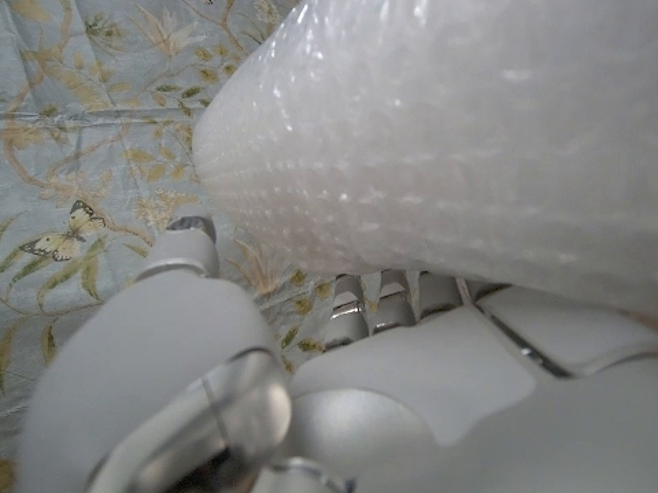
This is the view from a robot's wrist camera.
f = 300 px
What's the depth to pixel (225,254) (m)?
Approx. 0.464 m.
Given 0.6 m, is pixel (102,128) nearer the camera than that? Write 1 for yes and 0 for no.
1
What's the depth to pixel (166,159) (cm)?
Approx. 49.1 cm.
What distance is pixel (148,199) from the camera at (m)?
Approx. 0.454 m.
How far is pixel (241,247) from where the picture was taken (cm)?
Approx. 48.2 cm.
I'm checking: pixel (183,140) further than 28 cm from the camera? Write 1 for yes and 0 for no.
1
